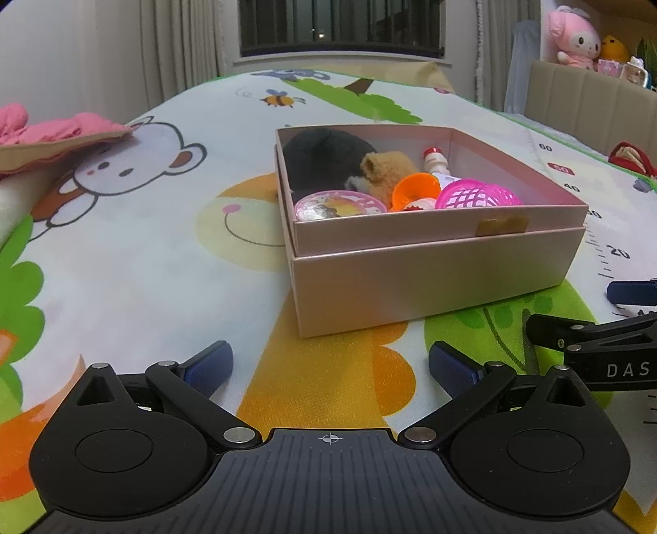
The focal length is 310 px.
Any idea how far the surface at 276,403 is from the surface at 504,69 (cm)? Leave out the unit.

238.3

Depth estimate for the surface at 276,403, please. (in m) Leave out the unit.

0.126

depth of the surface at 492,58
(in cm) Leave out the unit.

152.2

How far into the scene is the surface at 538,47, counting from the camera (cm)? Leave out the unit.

123.3

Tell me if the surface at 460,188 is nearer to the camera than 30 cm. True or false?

True.

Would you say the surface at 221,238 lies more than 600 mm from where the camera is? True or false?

False.

